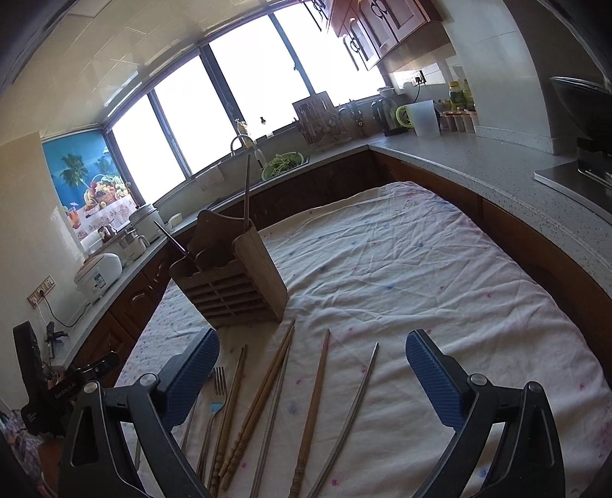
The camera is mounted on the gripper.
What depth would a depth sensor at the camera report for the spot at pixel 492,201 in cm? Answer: 31.5 cm
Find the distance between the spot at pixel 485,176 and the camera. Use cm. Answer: 34.4 cm
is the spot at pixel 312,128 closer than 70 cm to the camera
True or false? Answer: false
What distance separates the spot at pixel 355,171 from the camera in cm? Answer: 122.5 cm
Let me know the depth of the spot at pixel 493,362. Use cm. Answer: 15.8 cm
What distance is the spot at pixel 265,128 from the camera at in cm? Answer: 170.0 cm
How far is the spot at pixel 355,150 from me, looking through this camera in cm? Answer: 116.5 cm
